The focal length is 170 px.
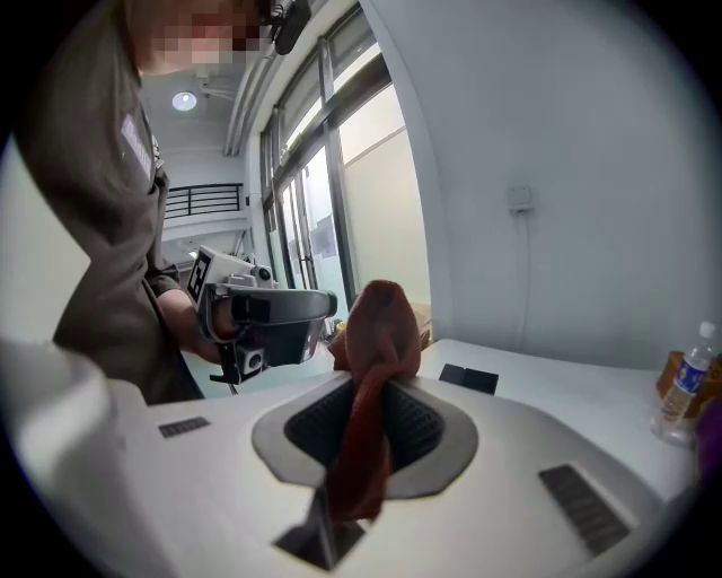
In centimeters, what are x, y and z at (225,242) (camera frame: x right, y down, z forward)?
(-362.9, -116.2, 359.0)

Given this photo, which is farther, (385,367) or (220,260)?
(220,260)

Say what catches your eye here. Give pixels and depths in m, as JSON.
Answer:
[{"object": "phone", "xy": [466, 377], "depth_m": 0.289}]

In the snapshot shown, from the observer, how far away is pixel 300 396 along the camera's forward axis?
6.6cm

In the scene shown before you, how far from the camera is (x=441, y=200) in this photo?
0.575 m

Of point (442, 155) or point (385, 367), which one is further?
point (442, 155)

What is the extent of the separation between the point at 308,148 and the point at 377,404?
2.309 metres

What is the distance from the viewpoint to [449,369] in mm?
323

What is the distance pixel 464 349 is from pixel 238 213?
189.26 inches

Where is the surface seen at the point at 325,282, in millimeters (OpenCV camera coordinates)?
(-454, -48, 1912)

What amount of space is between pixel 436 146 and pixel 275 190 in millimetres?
2771

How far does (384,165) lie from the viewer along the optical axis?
1.065 meters

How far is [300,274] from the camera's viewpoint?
7.430 feet

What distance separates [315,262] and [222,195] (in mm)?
3776

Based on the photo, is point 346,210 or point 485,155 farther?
point 346,210

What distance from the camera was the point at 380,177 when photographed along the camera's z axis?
111.4cm

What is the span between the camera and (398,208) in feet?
3.529

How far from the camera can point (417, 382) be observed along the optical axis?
0.274 feet
